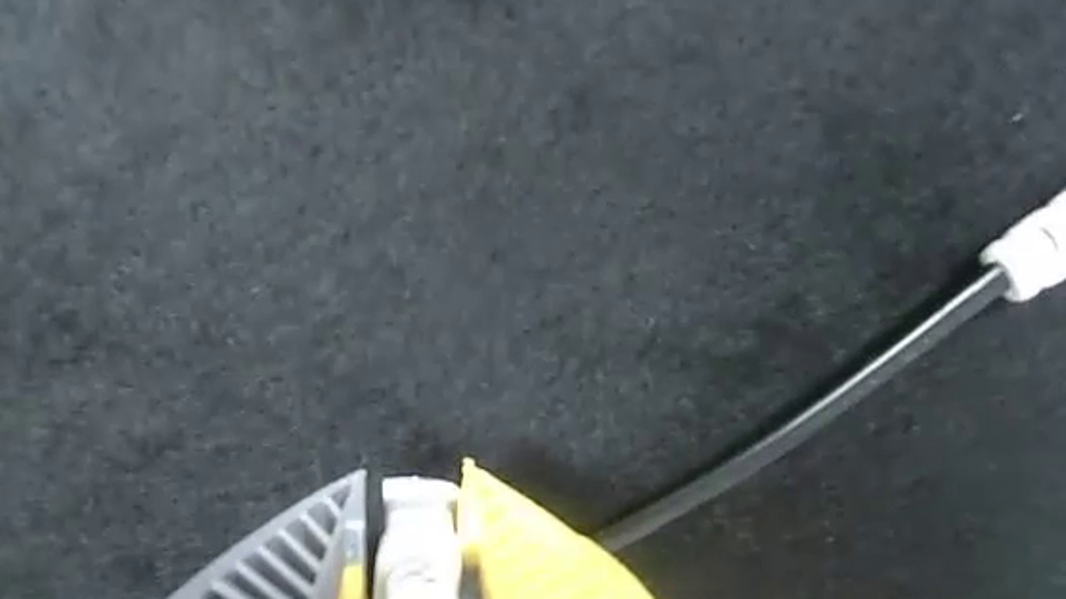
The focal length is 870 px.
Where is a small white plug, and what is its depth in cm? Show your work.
Position in the image: (418, 576)
Opposite edges: (373, 574), (459, 576)
Span in pixels = √((459 - 373)² + (576 - 574)²) = 86 px
Real span ≈ 1.1 cm
Depth = focal length · real span / span in pixels = 870 · 1.1 / 86 = 11.1 cm
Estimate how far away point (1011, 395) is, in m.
0.133
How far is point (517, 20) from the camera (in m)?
0.116
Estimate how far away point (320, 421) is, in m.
0.132
